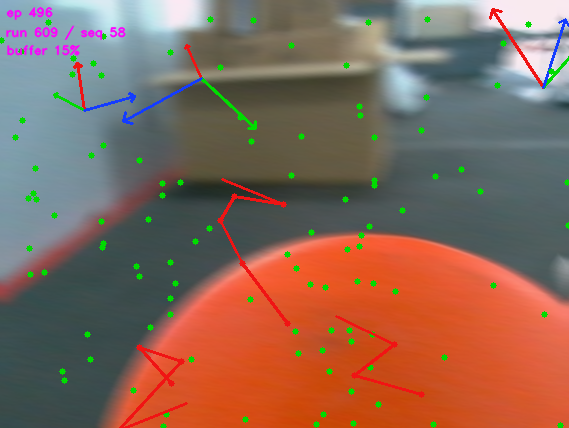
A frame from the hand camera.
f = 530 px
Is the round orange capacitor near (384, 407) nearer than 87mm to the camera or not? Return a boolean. True
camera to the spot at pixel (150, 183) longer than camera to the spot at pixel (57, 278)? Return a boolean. True
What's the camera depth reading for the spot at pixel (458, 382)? 63mm
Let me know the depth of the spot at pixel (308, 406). 63mm
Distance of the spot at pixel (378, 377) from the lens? 64mm
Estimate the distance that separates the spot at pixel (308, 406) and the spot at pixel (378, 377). 9mm
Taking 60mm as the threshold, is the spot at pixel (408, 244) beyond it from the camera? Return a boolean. True
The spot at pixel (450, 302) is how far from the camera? 71mm
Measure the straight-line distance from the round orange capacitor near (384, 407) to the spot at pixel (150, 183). 1286mm
